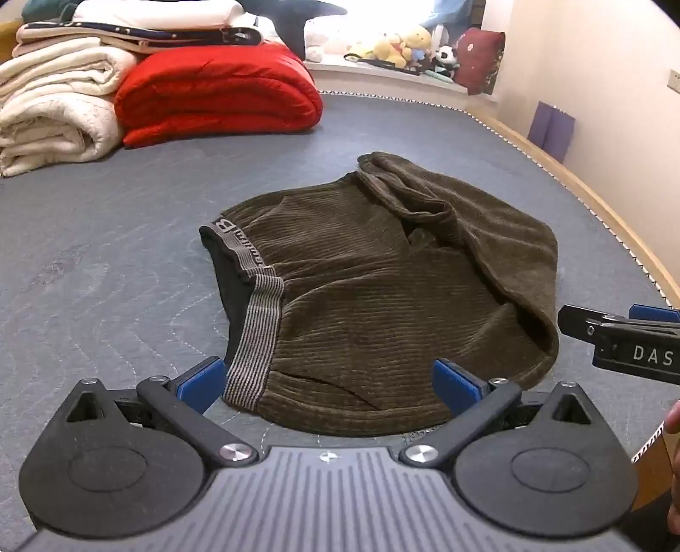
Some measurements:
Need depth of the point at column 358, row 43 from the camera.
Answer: 1304 mm
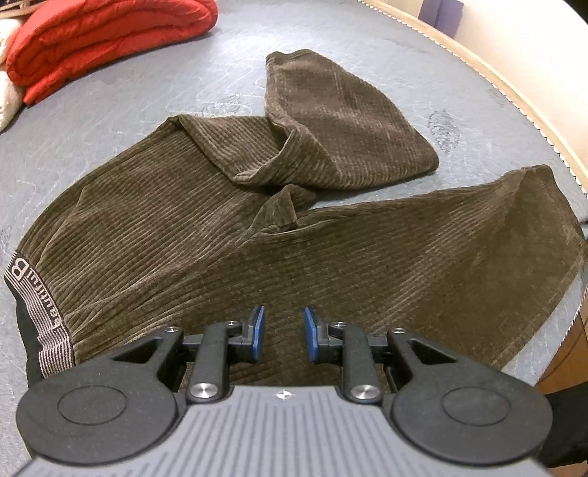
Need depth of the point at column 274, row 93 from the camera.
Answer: 354 mm
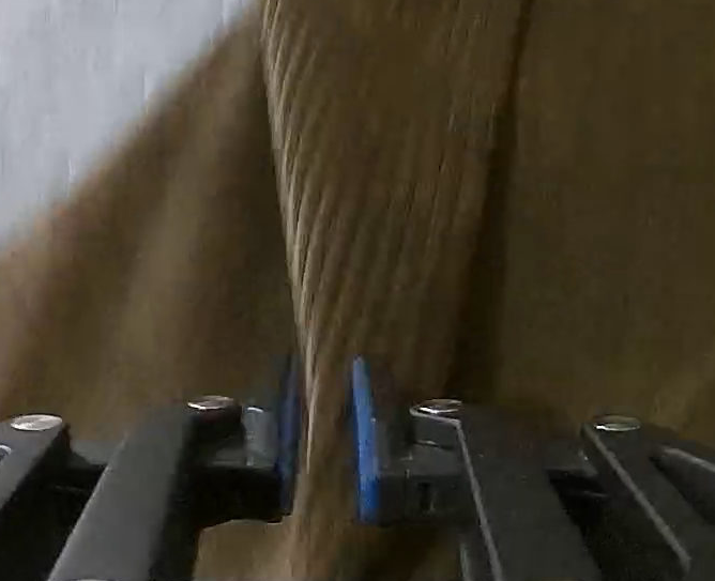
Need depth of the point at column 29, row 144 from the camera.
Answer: 351 mm
